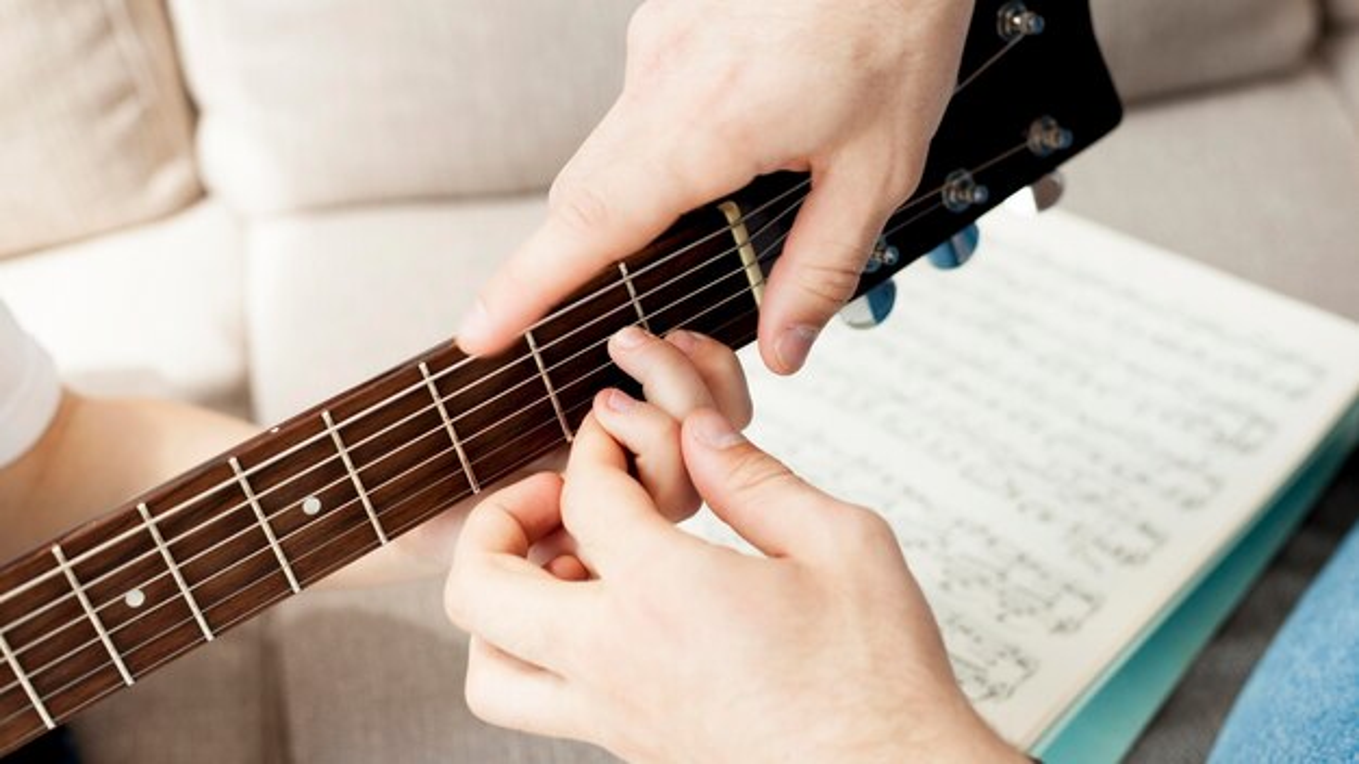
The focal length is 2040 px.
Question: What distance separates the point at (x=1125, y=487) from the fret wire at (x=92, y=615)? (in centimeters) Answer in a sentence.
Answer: The distance from the point at (x=1125, y=487) to the fret wire at (x=92, y=615) is 43.7 cm.

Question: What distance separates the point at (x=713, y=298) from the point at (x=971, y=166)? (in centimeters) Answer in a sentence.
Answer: The distance from the point at (x=713, y=298) to the point at (x=971, y=166) is 10.8 cm.

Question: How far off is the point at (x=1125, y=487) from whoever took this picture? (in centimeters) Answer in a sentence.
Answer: The range from the camera to the point at (x=1125, y=487) is 85.8 cm.

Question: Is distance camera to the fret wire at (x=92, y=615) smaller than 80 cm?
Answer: yes

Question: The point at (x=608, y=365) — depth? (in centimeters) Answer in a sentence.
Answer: Along the camera's viewing axis, the point at (x=608, y=365) is 66.0 cm out.

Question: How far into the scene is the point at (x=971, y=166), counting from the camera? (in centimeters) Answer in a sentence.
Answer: Looking through the camera, the point at (x=971, y=166) is about 70.6 cm away.

